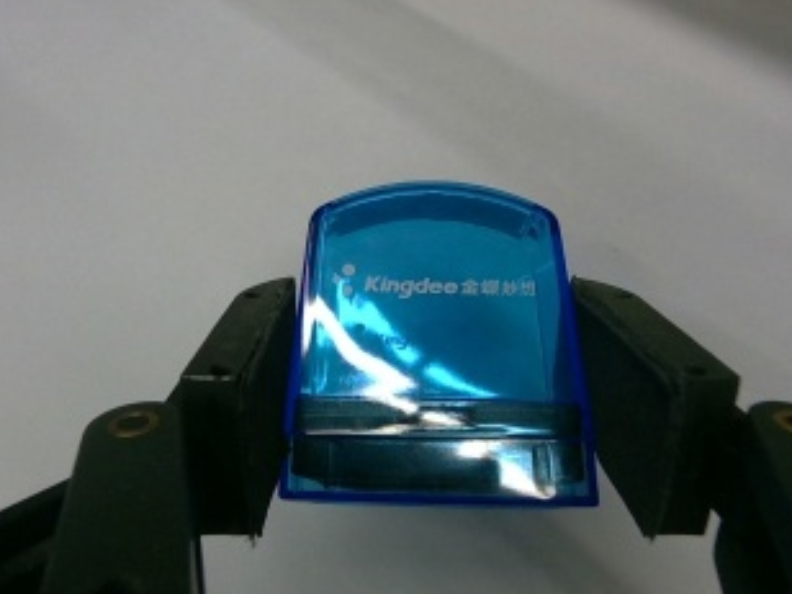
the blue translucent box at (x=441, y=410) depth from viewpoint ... 8.1cm
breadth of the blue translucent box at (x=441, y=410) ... 4.3cm
